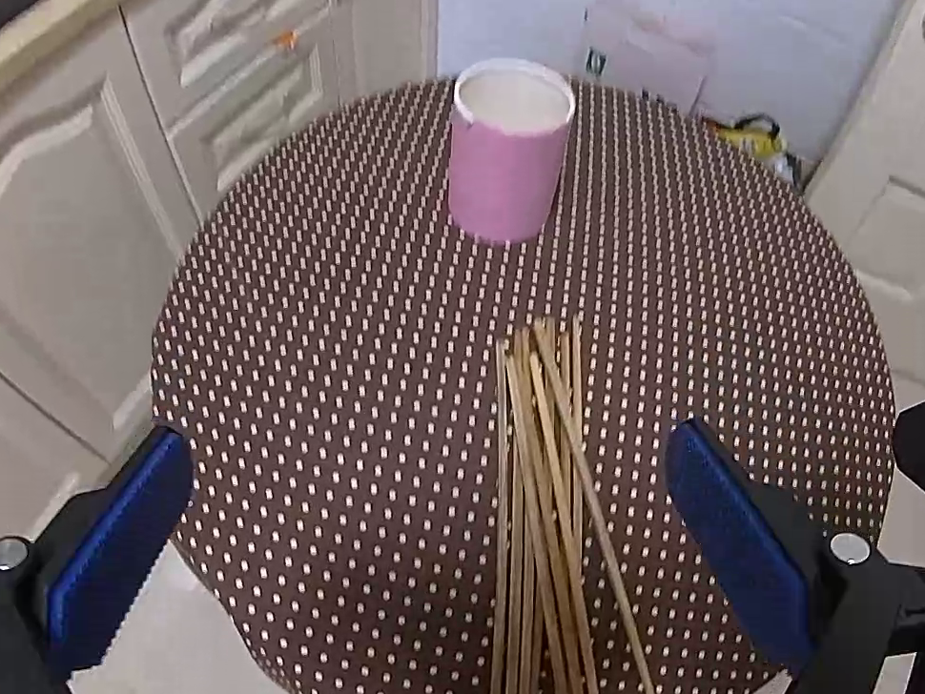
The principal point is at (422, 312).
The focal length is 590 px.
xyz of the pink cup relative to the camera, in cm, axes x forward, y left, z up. 36.8, -5.1, 6.5
